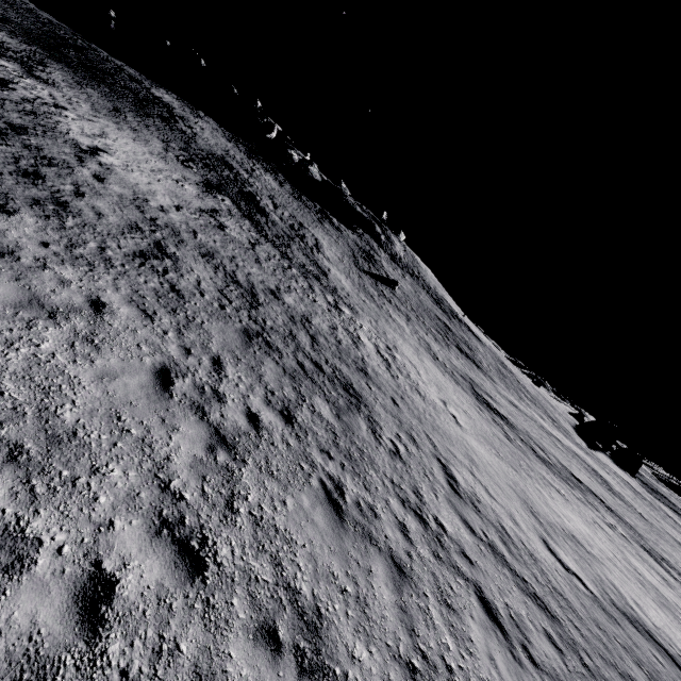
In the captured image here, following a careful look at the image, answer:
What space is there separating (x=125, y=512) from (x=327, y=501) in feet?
11.8

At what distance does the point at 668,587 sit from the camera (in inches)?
702

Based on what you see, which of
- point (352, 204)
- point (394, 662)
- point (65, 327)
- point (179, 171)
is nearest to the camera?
point (394, 662)

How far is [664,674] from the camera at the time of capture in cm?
953

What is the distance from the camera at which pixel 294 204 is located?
41.5 m

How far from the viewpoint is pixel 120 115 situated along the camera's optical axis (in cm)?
2525

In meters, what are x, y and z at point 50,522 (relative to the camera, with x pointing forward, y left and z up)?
(3.63, 3.09, -1.94)

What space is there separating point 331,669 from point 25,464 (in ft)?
14.4

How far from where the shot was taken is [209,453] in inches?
228

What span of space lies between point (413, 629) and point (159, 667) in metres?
3.92

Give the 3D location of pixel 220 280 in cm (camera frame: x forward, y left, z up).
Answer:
(1320, 464, 233)

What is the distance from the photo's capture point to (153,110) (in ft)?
106

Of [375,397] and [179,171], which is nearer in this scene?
[375,397]

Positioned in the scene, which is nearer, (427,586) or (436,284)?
(427,586)

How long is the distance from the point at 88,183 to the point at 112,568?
1430cm

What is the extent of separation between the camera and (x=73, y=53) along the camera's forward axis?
30.7 meters

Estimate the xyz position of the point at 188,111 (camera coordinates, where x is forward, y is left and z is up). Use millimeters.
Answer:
(43688, 19455, 29421)

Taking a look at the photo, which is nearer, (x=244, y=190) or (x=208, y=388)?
(x=208, y=388)

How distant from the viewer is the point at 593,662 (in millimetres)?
7828

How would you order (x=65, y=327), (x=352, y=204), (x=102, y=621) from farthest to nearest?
(x=352, y=204) → (x=65, y=327) → (x=102, y=621)

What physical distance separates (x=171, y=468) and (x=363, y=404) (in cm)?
760

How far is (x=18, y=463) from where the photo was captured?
12.8ft

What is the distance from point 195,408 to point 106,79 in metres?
39.1
